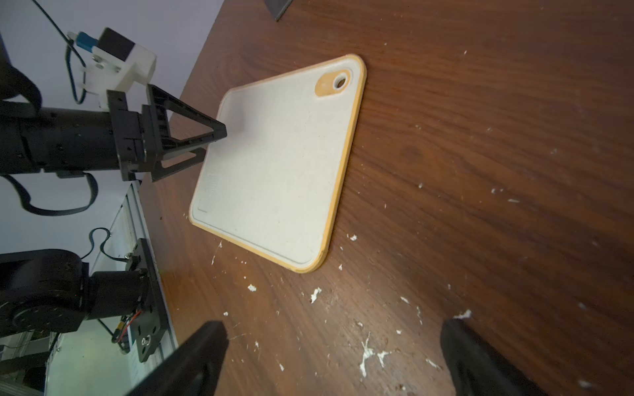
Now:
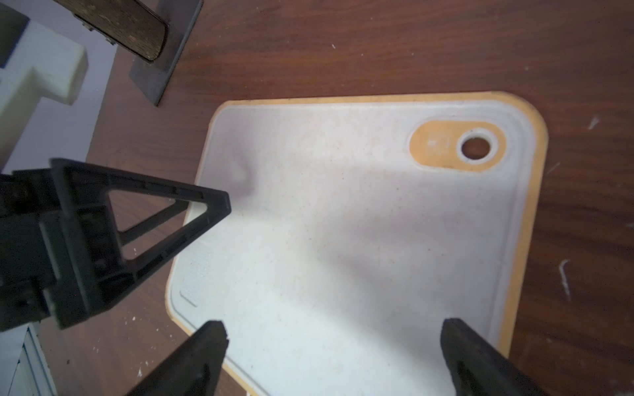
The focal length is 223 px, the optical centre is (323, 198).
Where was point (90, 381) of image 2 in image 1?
[177, 237]
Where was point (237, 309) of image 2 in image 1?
[321, 223]
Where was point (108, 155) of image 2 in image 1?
[218, 60]
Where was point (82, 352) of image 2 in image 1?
[173, 215]
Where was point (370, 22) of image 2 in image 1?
out of view
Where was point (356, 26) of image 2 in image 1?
out of view
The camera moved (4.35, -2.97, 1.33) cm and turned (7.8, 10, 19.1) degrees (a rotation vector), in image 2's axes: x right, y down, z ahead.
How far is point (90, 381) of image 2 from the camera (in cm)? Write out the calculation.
Match in image 1: (177, 237)
Lens distortion: small, but non-square pixels can throw off triangulation
Estimated depth ≈ 27.4 cm
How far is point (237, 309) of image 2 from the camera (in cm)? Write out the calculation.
Match in image 1: (321, 223)
Lens distortion: small, but non-square pixels can throw off triangulation
Estimated depth ≈ 17.2 cm
